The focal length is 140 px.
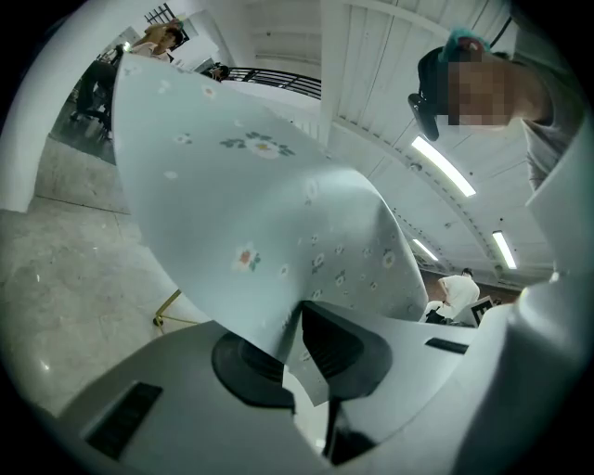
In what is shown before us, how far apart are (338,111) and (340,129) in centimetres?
44.5

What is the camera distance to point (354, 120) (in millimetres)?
2072

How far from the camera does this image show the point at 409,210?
3278 millimetres

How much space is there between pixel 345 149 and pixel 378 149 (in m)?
1.041

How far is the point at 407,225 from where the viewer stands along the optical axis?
3.884 metres

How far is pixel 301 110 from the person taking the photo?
2429mm

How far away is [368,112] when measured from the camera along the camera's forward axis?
5.701 ft

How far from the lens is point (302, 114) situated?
253.6 centimetres

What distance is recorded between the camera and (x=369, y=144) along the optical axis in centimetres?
215.0

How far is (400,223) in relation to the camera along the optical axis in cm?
392.3

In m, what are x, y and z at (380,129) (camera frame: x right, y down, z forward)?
(1.505, -1.874, 1.900)

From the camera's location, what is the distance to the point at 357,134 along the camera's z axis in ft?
6.990

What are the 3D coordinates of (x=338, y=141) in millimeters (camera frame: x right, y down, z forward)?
(1029, -2226, 2882)

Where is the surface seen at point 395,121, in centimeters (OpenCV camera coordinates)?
(160.0, -179.9, 156.5)
